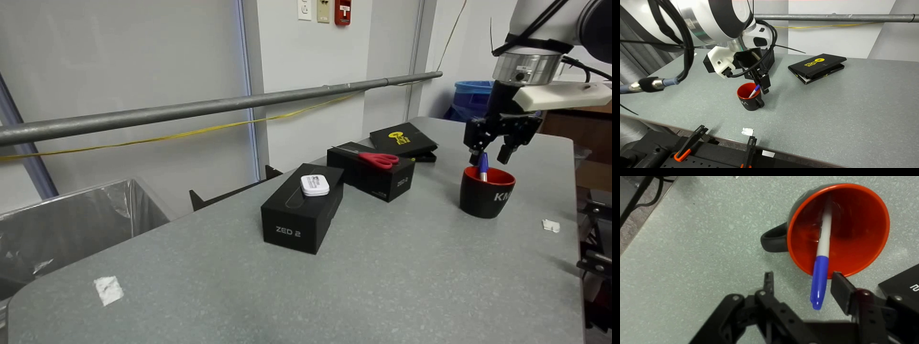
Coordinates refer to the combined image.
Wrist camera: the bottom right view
Camera-to-marker at <821, 276> range in centimetres? Answer: 15.8
How wide does the marker at <821, 276> measure in centimetres? Answer: 1.2
